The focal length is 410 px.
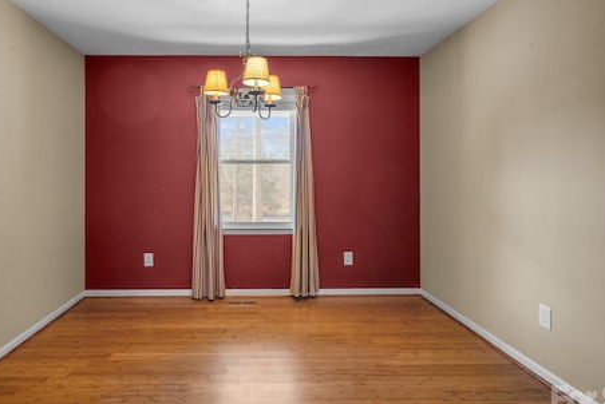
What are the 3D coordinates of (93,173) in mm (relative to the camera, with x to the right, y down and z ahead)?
(-2202, -303, 4062)

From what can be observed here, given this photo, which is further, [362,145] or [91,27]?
[362,145]

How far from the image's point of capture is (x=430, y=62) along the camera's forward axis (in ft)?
13.8

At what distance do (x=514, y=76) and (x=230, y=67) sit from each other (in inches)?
102

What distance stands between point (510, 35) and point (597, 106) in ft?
3.03

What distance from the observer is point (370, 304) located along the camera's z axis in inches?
164

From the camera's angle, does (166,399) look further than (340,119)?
No

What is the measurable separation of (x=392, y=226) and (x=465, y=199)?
101 cm

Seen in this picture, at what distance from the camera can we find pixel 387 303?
13.9 ft

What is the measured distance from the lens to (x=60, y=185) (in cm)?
353

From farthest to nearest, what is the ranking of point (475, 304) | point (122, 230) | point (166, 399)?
point (122, 230) → point (475, 304) → point (166, 399)

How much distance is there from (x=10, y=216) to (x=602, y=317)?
3.70 metres

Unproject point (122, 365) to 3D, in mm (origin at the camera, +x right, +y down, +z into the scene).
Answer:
(-1199, 1082, 2658)

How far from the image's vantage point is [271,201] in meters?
4.44

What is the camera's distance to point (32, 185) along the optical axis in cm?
304

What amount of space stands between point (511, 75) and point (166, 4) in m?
2.51

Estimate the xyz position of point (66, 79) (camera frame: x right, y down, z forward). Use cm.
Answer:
(-224, -116, 360)

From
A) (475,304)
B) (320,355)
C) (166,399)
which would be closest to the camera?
(166,399)

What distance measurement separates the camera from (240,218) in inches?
174

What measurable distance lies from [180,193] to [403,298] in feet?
8.42

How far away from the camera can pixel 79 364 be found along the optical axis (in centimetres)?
265

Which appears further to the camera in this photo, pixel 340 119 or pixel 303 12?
pixel 340 119

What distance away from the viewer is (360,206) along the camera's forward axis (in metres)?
4.45
